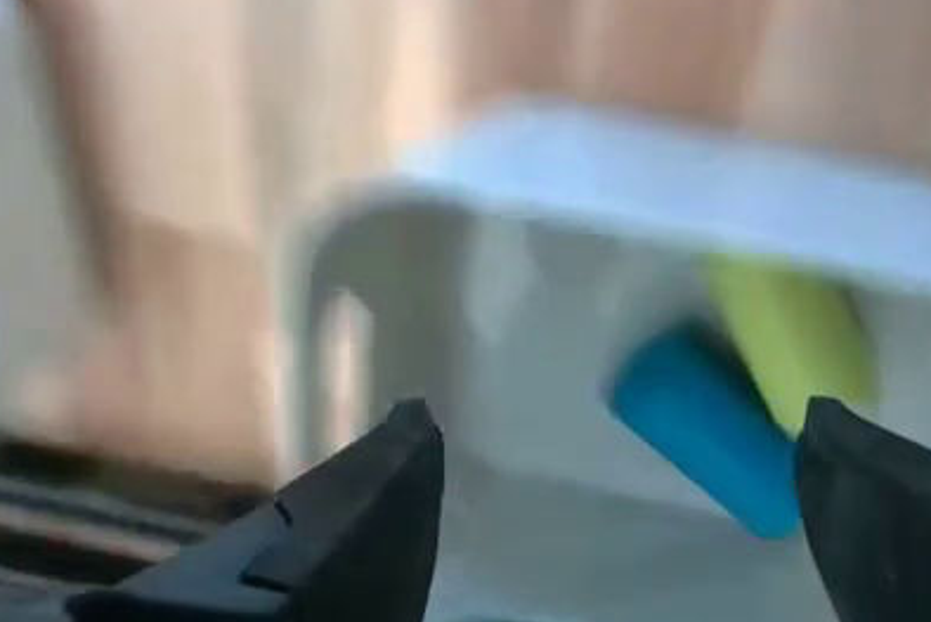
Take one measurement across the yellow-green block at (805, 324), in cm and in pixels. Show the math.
Actual size ≈ 3.1 cm
Endpoints: (741, 355), (852, 303)
Size in the image = sqrt((852 - 741)^2 + (355 - 303)^2) = 123 px
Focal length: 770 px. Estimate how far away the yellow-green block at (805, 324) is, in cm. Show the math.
Depth = focal length * actual size / size in the image = 770 * 3.1 / 123 = 19.4 cm
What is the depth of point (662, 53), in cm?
18.7
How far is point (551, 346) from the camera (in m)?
0.234
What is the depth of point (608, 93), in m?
0.194
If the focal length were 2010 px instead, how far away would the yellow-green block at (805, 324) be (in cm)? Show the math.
Depth = focal length * actual size / size in the image = 2010 * 3.1 / 123 = 50.7 cm
